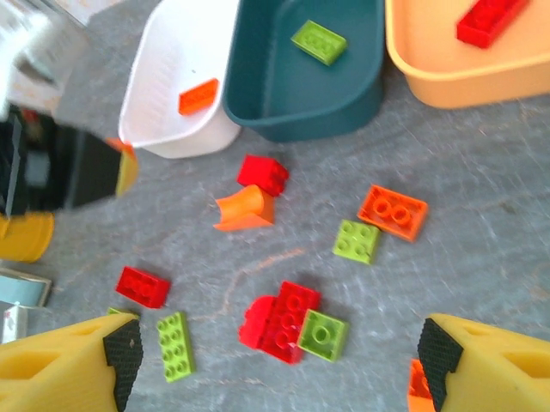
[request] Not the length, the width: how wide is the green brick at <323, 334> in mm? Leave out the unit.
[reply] 36
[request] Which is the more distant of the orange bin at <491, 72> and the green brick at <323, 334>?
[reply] green brick
